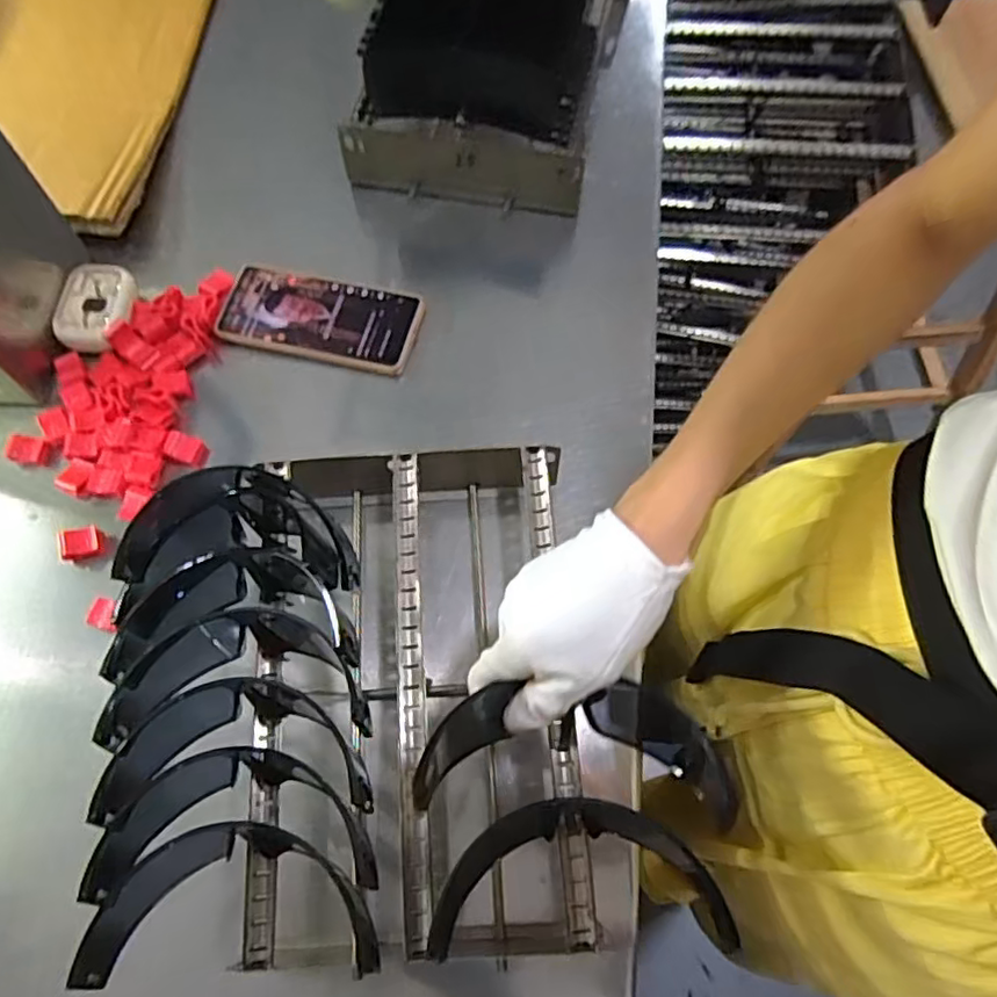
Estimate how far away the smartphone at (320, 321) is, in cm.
57.0
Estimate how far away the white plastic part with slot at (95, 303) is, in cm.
57.3
